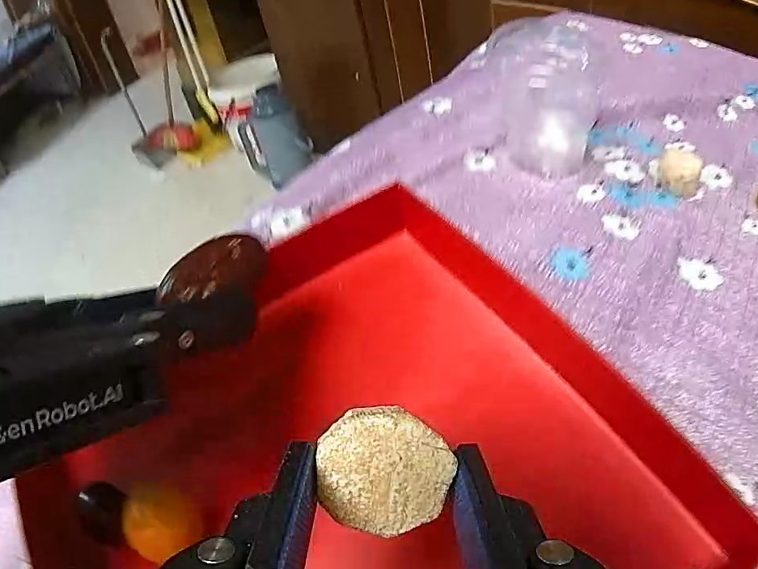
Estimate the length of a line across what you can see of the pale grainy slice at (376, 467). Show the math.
Physical span: about 3.3 cm
Edge pixels: (317, 445), (446, 493)
Span in pixels = sqrt((446 - 317)^2 + (493 - 445)^2) = 138 px
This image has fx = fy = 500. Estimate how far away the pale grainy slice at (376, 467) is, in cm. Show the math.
Distance from the camera = focal length * physical span / span in pixels = 500 * 3.3 / 138 = 12.0 cm
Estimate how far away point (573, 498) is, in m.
0.171
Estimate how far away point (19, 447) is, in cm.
7.6
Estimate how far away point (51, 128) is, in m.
2.803
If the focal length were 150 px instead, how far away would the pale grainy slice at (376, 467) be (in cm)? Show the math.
Distance from the camera = focal length * physical span / span in pixels = 150 * 3.3 / 138 = 3.6 cm
